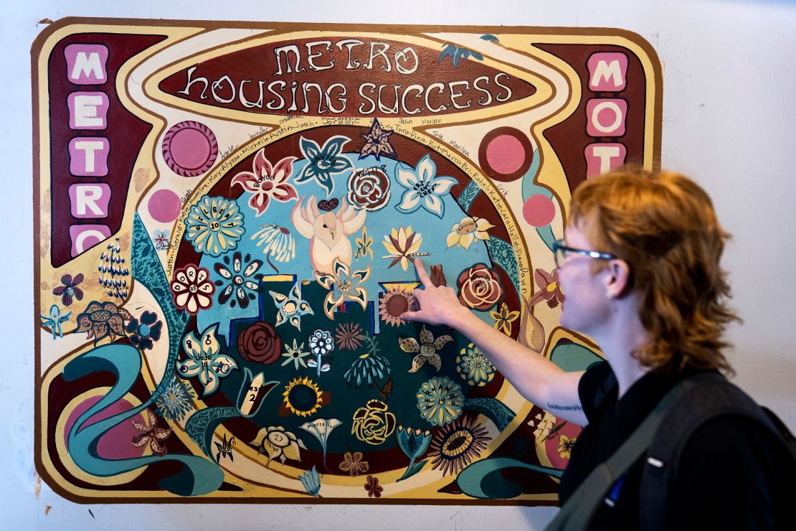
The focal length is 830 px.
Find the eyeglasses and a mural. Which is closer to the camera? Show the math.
Eyeglasses: pixel (566, 250), depth: about 138.7 cm
Mural: pixel (310, 253), depth: about 179.9 cm
Depths: 138.7 < 179.9
Closer to the camera: eyeglasses
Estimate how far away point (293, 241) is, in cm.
180.0
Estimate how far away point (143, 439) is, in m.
1.806
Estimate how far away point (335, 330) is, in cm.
179.8
